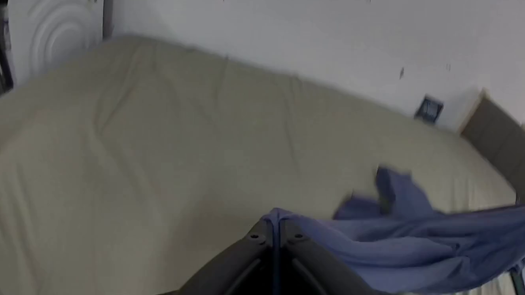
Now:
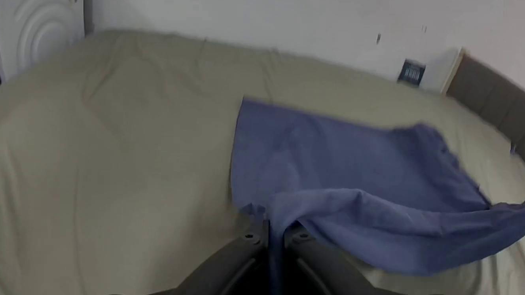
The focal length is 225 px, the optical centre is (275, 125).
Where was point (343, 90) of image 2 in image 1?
[362, 132]
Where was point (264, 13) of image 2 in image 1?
[289, 36]
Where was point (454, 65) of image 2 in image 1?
[472, 106]
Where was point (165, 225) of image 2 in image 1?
hidden
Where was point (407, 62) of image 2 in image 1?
[426, 98]
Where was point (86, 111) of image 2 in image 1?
[101, 143]
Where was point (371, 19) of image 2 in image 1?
[396, 53]
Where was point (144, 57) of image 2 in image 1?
[163, 77]
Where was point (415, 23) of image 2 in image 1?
[439, 60]
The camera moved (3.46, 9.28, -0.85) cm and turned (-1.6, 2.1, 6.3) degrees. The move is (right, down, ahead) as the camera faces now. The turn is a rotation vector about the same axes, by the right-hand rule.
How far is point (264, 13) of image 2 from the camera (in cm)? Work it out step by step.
Match in image 1: (289, 36)
Lens distortion: too large to triangulate
Estimated depth ≈ 101.3 cm
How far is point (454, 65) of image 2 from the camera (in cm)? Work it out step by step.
Match in image 1: (472, 106)
Lens distortion: too large to triangulate
Estimated depth ≈ 111.7 cm
